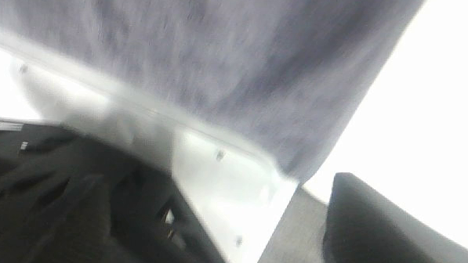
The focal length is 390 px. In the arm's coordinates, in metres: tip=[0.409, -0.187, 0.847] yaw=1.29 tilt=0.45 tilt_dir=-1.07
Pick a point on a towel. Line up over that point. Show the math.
Towel: pixel (202, 21)
Going straight down, the gripper lands at: (278, 50)
Gap right in the picture ≈ -0.040 m
Gap up in the picture ≈ 0.008 m
Picture right, in the arm's axes = (cos(yaw), sin(yaw)) = (cos(1.29), sin(1.29)) = (0.277, 0.961)
Picture up, in the arm's axes = (-sin(yaw), cos(yaw)) = (-0.961, 0.277)
Move = gap right * picture right + gap up * picture up = -0.040 * (0.277, 0.961) + 0.008 * (-0.961, 0.277) = (-0.019, -0.036) m
Target = tip + move = (0.409, -0.187) + (-0.019, -0.036) = (0.390, -0.223) m
Distance to move = sqrt((-0.019)^2 + (-0.036)^2) = 0.041 m
Lined up before the move (within 0.02 m)? 0.041 >= 0.02, so no
